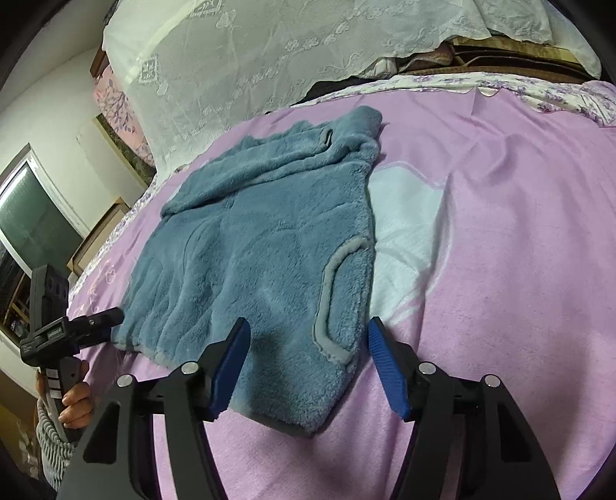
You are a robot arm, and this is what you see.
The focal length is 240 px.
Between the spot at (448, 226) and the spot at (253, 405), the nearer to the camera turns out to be the spot at (253, 405).
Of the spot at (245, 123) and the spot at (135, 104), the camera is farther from the spot at (135, 104).
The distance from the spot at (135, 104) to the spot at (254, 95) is 0.70 metres.
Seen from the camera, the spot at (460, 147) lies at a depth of 0.19 metres.
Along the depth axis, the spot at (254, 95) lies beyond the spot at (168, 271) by 0.44 metres.
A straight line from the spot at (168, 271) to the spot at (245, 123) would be 0.59 metres long.
